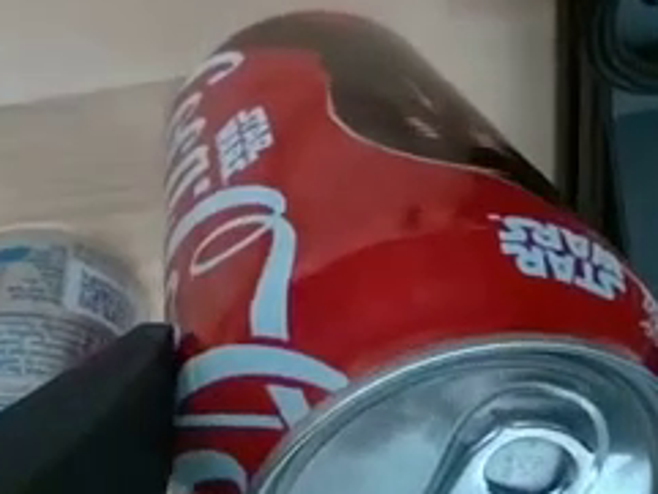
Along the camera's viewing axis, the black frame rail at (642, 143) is 18.5 cm out.
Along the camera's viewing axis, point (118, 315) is 18.8 cm out.
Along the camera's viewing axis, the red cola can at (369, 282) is 8.9 cm out.
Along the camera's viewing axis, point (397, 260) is 9.0 cm out.
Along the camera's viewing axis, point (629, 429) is 9.2 cm out.
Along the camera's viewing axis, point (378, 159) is 10.6 cm out.
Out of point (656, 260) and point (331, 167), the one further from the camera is point (656, 260).
